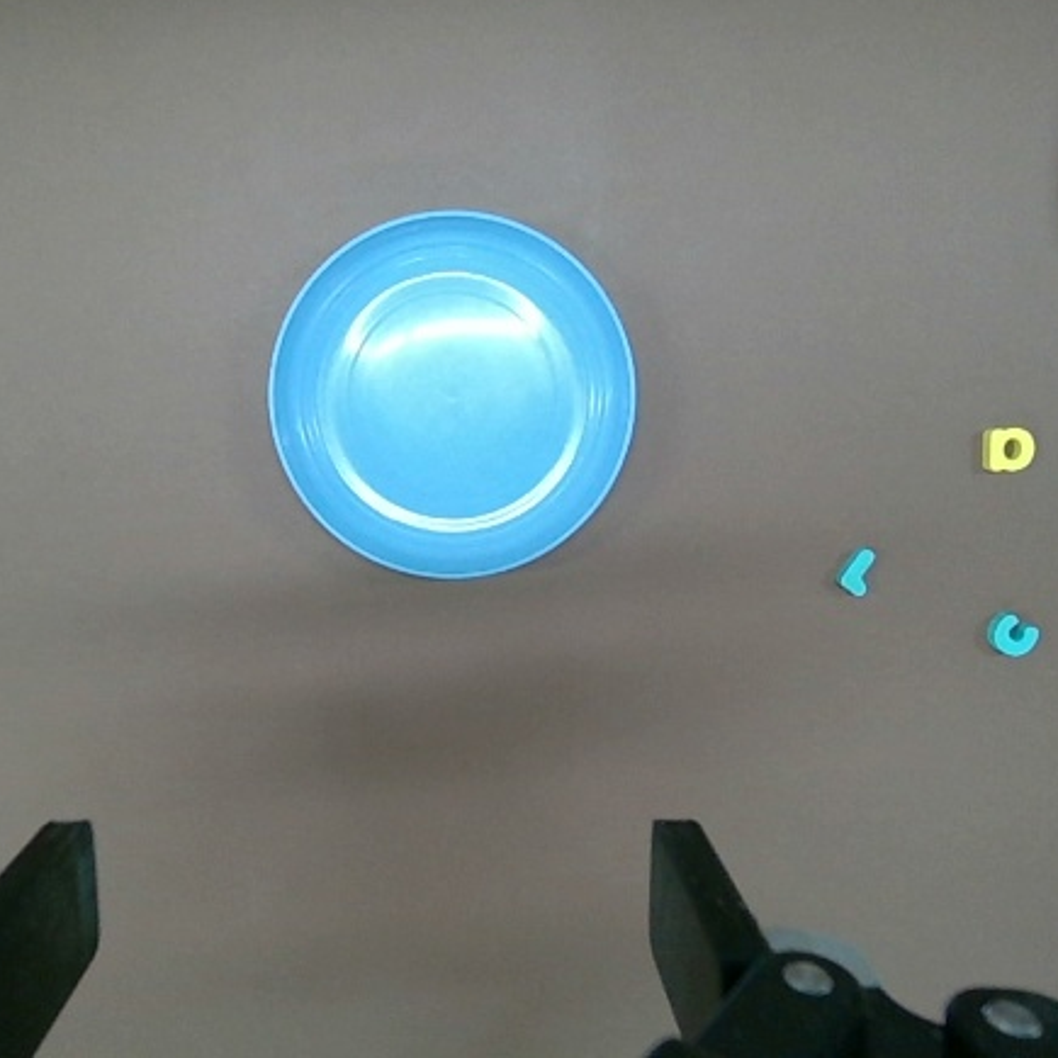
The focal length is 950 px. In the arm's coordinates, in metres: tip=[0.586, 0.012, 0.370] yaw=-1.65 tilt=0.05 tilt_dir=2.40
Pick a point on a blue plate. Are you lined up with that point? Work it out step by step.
Blue plate: at (453, 363)
Spot straight below the gripper: (436, 513)
Error right in the image ~ 0.011 m
Error up in the image ~ 0.083 m
Image right, in the arm's axes = (cos(yaw), sin(yaw)) = (cos(-1.65), sin(-1.65)) = (-0.079, -0.997)
Image up, in the arm's axes = (-sin(yaw), cos(yaw)) = (0.997, -0.079)
Move = error right * image right + error up * image up = 0.011 * (-0.079, -0.997) + 0.083 * (0.997, -0.079) = (0.082, -0.018) m
Target = tip + move = (0.586, 0.012) + (0.082, -0.018) = (0.668, -0.006) m
Length of the move = sqrt(0.082**2 + (-0.018)**2) = 0.084 m
Lined up (within 0.02 m)? 0.084 >= 0.02, so no
